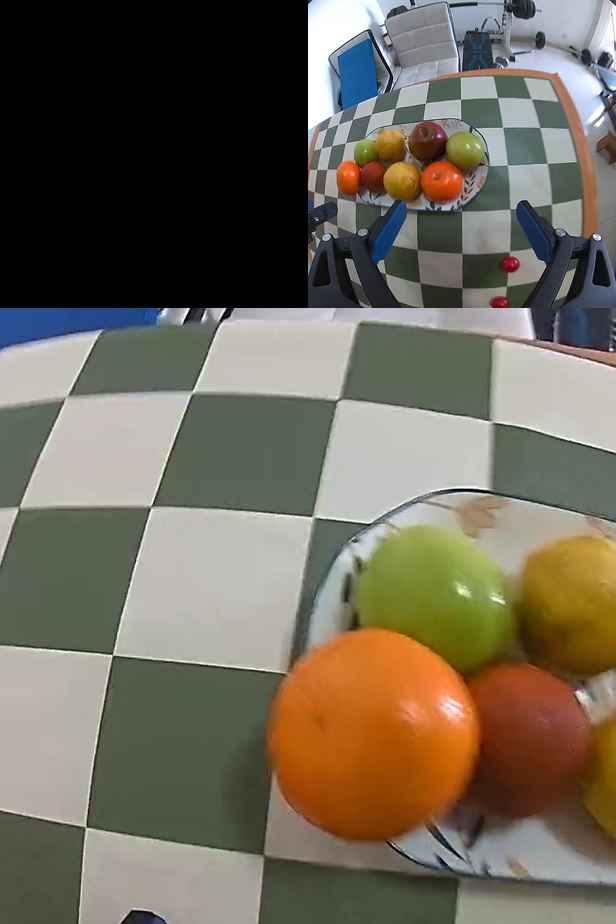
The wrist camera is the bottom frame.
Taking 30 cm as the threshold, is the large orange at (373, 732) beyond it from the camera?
nope
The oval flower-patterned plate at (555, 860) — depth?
Measured from the camera, the oval flower-patterned plate at (555, 860) is 18.7 cm away.
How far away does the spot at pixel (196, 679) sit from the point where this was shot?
The spot at pixel (196, 679) lies at roughly 24.1 cm from the camera.
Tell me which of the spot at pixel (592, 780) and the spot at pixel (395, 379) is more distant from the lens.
For the spot at pixel (592, 780) versus the spot at pixel (395, 379), the deeper object is the spot at pixel (395, 379).
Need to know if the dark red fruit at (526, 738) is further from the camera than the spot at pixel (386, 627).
nope
